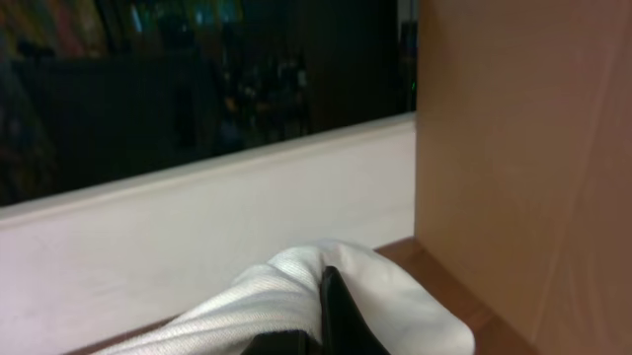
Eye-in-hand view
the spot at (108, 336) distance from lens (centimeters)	77.5
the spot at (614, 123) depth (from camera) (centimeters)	41.1
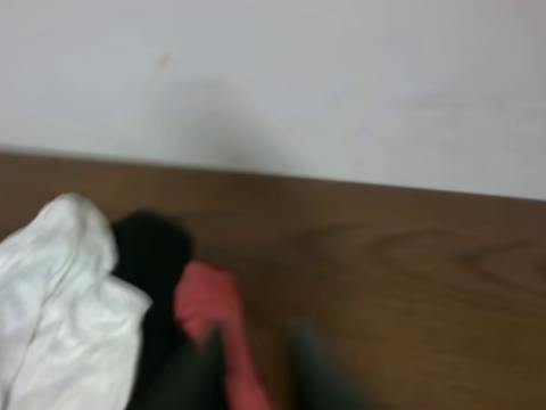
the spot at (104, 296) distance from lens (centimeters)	37.9
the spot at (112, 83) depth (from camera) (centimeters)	40.8
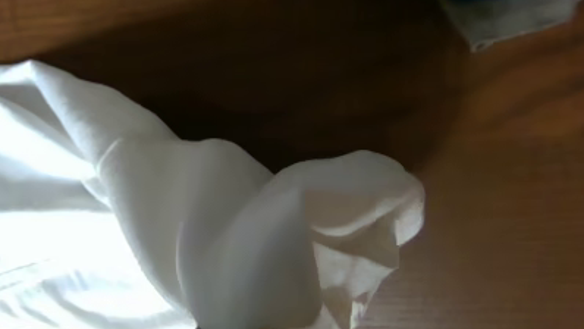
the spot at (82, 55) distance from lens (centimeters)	27.9
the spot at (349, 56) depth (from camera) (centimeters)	25.5
